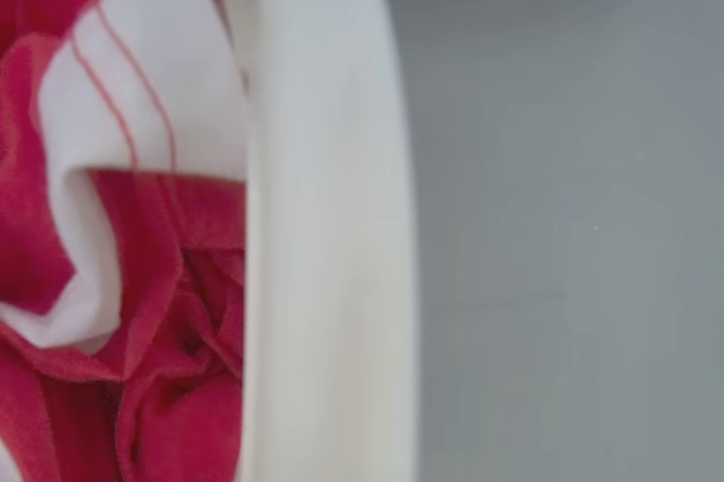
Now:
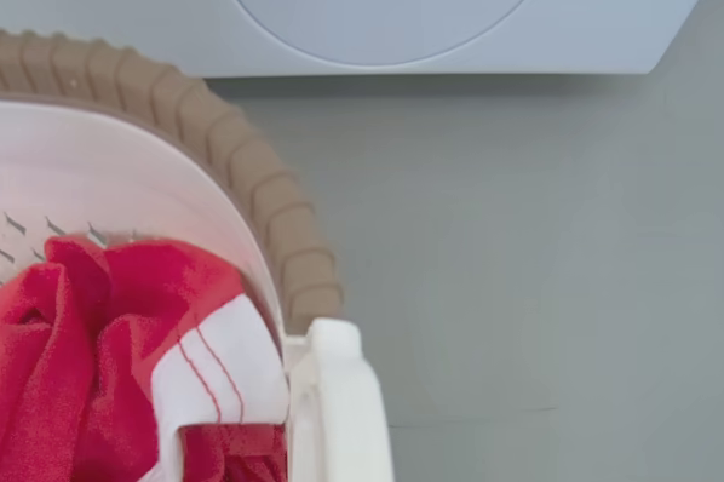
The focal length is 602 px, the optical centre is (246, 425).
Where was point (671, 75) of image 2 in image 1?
out of view
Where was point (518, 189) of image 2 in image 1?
out of view
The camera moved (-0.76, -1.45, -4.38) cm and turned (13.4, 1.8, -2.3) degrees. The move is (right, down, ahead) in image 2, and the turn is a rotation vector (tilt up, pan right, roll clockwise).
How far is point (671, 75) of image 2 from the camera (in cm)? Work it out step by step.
Same point in image 1: out of view, so can't triangulate
Estimated depth ~ 23.3 cm
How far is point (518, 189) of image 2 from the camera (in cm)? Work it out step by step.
Same point in image 1: out of view, so can't triangulate
Estimated depth ~ 24.0 cm
